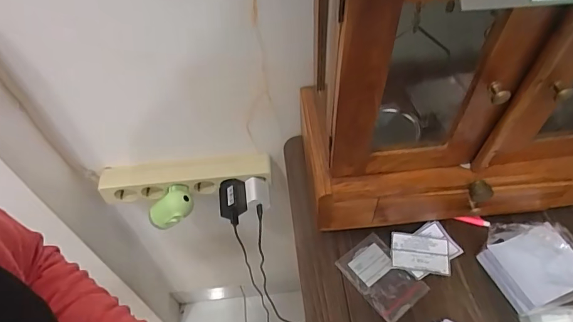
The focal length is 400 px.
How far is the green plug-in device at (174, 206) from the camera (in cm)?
68.1
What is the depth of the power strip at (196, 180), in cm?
70.5
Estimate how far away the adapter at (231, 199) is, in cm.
68.0
